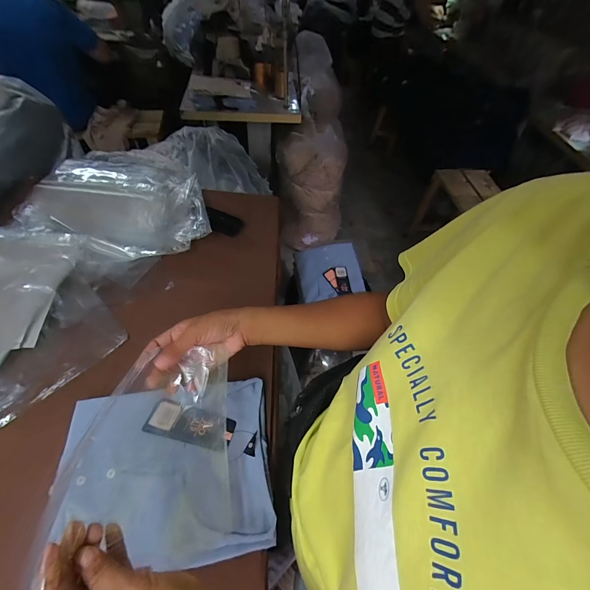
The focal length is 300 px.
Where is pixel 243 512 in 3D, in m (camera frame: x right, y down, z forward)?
(-0.066, 0.283, 0.382)

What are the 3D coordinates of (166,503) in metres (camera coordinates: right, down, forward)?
(-0.163, 0.265, 0.378)

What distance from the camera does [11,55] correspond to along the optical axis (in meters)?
1.494

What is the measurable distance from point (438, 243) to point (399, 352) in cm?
13.9

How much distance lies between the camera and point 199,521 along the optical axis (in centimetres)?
36.9

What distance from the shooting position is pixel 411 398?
0.690 feet

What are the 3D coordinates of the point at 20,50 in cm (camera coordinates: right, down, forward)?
(-129.9, -115.9, 147.9)

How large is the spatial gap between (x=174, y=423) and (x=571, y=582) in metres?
0.437

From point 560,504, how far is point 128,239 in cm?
77.6

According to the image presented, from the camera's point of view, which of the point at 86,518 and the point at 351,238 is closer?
the point at 86,518

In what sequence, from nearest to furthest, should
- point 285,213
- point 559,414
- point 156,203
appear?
point 559,414 → point 156,203 → point 285,213

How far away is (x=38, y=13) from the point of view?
1.351m

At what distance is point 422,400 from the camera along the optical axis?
0.664 feet

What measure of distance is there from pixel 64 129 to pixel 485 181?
183.7cm

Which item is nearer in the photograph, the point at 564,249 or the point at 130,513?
the point at 564,249

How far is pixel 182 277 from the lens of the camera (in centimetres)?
63.2

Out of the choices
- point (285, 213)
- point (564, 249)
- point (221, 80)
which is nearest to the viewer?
point (564, 249)

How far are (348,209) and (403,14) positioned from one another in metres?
1.378

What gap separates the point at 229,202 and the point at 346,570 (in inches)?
29.21

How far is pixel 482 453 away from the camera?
0.502 feet

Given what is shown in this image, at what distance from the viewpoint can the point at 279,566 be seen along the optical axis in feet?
1.738

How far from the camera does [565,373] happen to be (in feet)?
0.437
